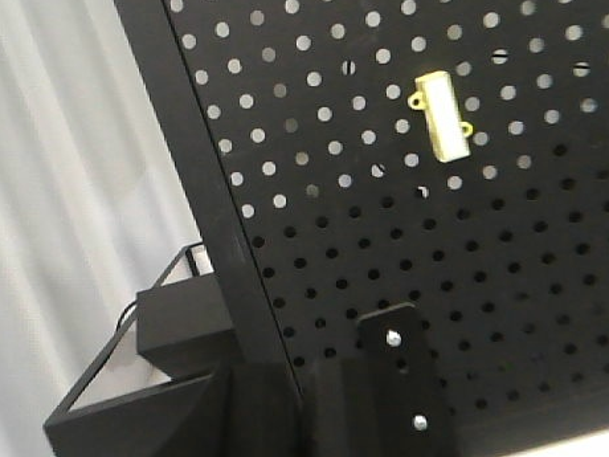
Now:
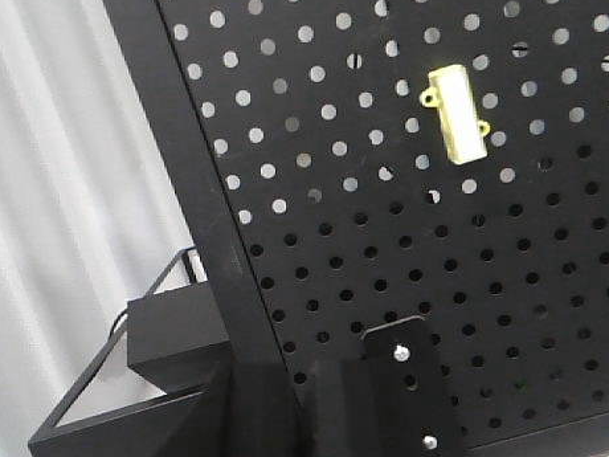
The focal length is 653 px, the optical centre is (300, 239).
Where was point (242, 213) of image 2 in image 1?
[246, 208]
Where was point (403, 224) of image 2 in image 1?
[394, 217]
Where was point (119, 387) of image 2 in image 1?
[128, 375]
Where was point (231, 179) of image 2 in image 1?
[235, 176]
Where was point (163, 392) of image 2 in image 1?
[172, 378]
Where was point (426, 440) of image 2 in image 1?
[417, 420]
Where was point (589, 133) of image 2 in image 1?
[564, 133]
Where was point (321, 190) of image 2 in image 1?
[318, 186]
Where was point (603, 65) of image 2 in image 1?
[575, 71]
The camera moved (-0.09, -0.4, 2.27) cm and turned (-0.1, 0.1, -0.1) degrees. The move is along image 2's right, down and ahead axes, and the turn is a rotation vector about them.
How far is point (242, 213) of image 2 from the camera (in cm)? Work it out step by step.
Same point in image 1: (246, 208)
Lens distortion: small
Corrected for the turn = (246, 208) rotated by (0.1, -0.1, 0.1) degrees = (245, 207)
Disparity in y = 207 − 213 = -6 px, too small to triangulate
Depth by eye ≈ 28.0 cm
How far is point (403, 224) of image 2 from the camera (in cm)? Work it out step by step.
Same point in image 1: (394, 217)
Lens distortion: small
Corrected for the turn = (394, 217) rotated by (0.1, -0.1, 0.1) degrees = (393, 216)
Disparity in x = 393 − 403 = -10 px
Pixels from centre = 393 − 300 = 93 px
Depth = (focal length × move right − pixels from centre × move ahead) / disparity = (653 × (-0.09) − 93 × 2.27) / (-10) = (-58.77 − 211.11) / (-10) = -269.88 / (-10) = 27.0 cm
